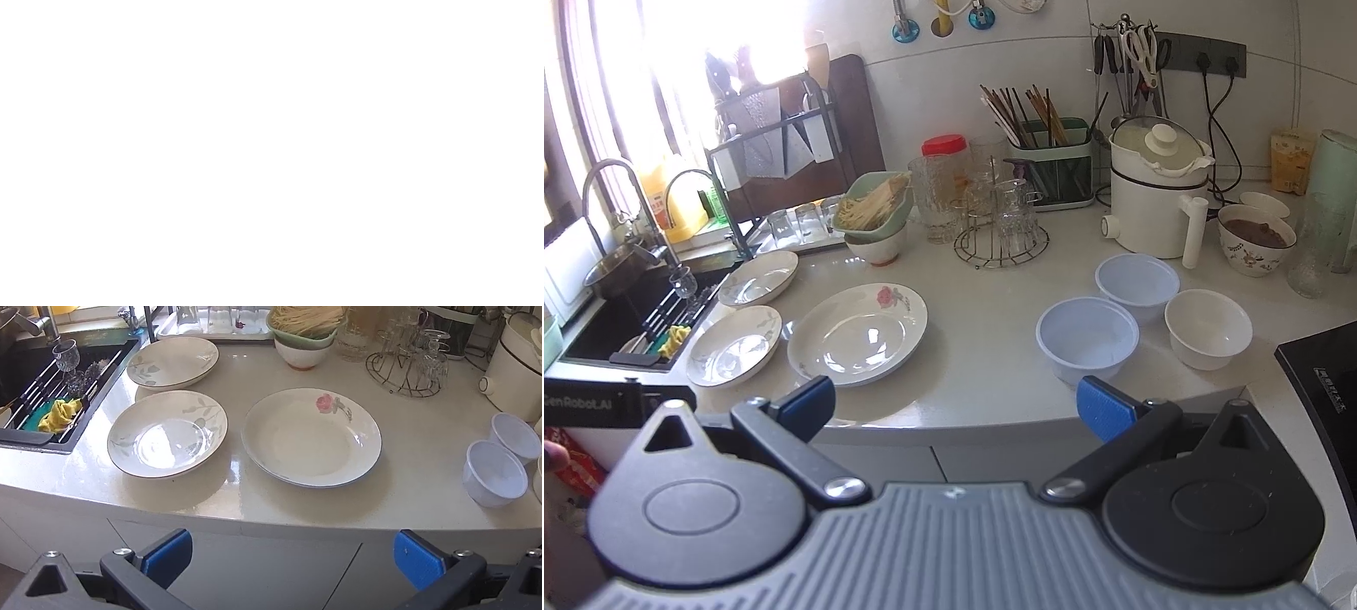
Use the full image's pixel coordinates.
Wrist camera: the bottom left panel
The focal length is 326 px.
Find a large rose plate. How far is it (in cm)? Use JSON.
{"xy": [312, 436], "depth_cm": 49.5}
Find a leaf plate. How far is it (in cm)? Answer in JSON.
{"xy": [168, 438], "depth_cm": 47.3}
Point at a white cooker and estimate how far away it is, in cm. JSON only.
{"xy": [526, 367], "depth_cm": 50.2}
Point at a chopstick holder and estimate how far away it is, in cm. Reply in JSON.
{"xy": [450, 319], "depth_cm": 64.6}
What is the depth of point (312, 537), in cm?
41.1
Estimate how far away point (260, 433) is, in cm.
47.7
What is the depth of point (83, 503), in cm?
38.9
